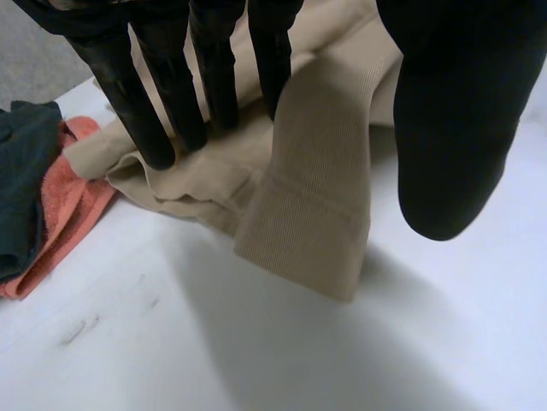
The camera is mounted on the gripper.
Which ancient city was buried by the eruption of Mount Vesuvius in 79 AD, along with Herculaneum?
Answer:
Pompeii was buried by the eruption.
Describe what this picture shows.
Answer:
A black robotic hand is over a rumpled tan piece of fabric on a white surface, with dark and reddish-orange cloths off to the left.
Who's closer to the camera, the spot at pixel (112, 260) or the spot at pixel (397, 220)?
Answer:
The spot at pixel (397, 220).
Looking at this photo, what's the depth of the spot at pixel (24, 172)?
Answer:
0.266 m.
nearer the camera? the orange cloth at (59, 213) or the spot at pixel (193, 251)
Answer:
The spot at pixel (193, 251).
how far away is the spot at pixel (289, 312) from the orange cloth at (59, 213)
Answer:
0.198 m.
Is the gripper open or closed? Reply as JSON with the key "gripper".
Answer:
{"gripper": "open"}
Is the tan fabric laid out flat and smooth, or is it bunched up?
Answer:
Bunched up
